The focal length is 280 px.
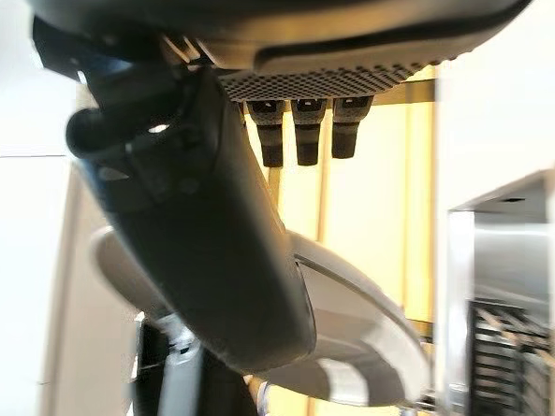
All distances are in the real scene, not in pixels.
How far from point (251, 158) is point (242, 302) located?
0.04 meters

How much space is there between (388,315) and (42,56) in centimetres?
15.7

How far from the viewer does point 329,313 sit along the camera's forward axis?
138 mm

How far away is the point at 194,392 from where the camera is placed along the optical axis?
0.482 feet

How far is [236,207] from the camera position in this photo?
0.199 ft

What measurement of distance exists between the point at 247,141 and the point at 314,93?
0.03 meters

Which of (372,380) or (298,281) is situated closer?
(298,281)

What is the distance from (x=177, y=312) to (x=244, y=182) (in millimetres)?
39

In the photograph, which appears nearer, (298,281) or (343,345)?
(298,281)

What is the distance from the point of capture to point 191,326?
7.6 centimetres

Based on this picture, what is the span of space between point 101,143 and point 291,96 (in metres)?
0.05

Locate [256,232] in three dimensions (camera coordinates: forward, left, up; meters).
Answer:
(0.066, 0.005, -0.006)

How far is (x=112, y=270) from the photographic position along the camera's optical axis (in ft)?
0.55

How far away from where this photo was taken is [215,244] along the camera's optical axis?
62mm

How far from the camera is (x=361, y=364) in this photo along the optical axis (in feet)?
0.60

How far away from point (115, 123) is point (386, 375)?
21.5 centimetres

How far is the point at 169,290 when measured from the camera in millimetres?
66

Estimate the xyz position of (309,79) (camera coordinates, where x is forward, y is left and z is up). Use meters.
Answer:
(0.068, -0.008, 0.031)

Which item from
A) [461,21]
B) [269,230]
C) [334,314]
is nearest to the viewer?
[461,21]

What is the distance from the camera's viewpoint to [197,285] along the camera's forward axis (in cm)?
6.7

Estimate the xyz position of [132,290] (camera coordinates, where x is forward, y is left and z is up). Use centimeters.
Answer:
(17.5, 8.9, -5.1)

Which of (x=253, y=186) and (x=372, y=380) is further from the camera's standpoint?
(x=372, y=380)

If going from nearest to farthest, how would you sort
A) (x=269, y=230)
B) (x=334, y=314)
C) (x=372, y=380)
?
1. (x=269, y=230)
2. (x=334, y=314)
3. (x=372, y=380)
